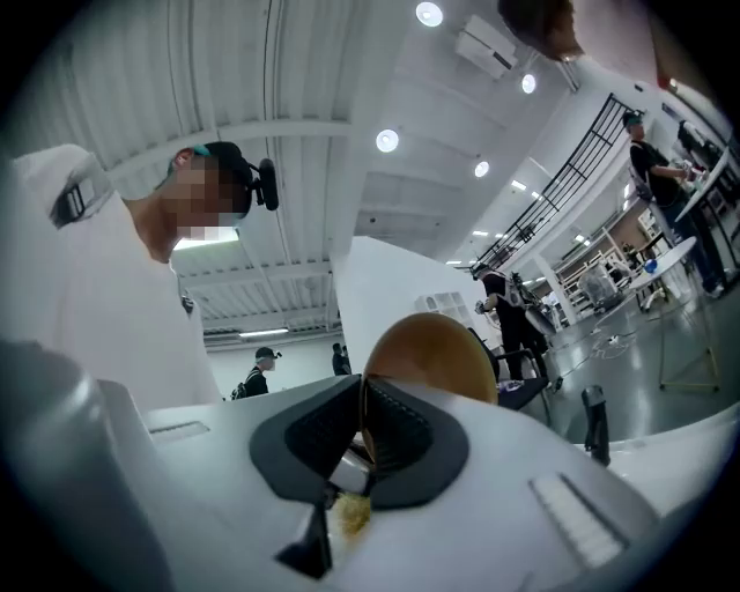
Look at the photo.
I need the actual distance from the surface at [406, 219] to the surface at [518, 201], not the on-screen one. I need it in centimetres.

527.3 centimetres.

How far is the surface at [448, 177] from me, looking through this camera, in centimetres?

492.7 centimetres.

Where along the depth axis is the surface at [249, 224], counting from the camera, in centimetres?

176.2 centimetres.

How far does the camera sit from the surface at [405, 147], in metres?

3.862 metres.

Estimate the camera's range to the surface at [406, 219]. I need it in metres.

6.250 metres.

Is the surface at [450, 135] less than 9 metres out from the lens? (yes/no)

Yes.

